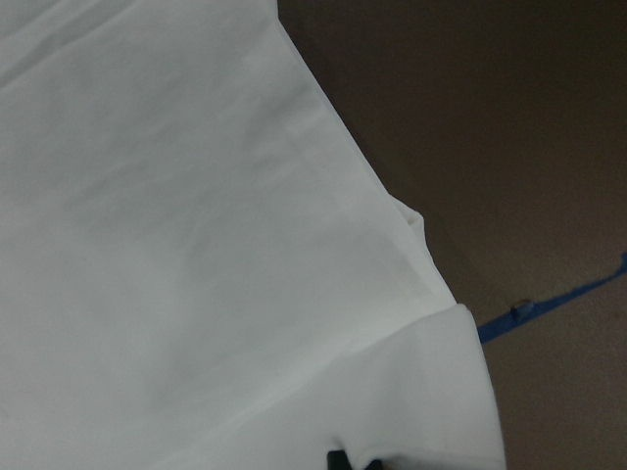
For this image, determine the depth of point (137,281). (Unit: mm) It's roughly 252 mm from the lens.
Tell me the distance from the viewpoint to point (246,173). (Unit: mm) I'd say 236 mm.
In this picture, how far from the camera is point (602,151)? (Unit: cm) Maybe 22.5 cm.
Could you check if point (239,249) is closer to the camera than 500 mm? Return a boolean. True
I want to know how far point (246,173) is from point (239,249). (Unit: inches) Somewhere around 1.6 in.
